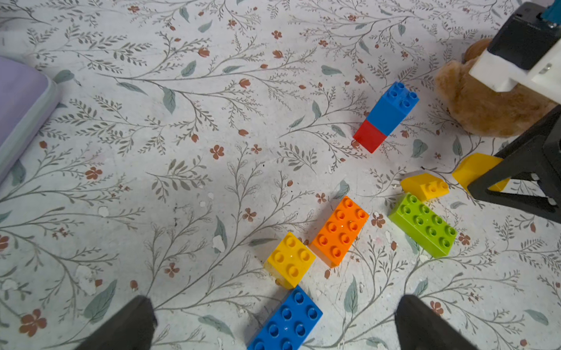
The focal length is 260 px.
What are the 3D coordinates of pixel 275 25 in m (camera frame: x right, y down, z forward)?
(-0.008, -0.216, 0.389)

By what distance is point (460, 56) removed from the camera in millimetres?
420

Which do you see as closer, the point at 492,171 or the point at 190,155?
the point at 492,171

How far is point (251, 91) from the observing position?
1.097 ft

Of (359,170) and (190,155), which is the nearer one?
(190,155)

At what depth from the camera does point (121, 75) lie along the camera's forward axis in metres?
0.317

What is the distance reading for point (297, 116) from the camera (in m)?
0.329

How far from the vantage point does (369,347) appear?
0.242 meters

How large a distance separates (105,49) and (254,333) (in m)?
0.360

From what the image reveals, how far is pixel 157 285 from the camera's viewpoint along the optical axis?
23.9cm

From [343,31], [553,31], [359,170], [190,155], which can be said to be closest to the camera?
[553,31]

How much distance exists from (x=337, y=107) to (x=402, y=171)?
11.2 cm

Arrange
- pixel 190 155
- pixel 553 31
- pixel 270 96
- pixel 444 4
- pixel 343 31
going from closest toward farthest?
pixel 553 31
pixel 190 155
pixel 270 96
pixel 343 31
pixel 444 4

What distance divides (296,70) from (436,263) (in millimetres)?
278

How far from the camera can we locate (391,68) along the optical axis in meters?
0.386

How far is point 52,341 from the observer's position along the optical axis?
21.5 cm

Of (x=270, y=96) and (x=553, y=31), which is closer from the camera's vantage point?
(x=553, y=31)

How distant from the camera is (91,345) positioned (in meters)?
0.071

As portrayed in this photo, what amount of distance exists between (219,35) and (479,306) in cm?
43.6

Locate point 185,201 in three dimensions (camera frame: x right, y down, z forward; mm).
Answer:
(-98, 24, 270)

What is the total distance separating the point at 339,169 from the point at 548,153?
174 mm

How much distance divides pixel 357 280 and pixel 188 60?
32.1cm

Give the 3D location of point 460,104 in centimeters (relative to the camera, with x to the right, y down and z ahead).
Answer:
(23.2, -8.6, 32.9)
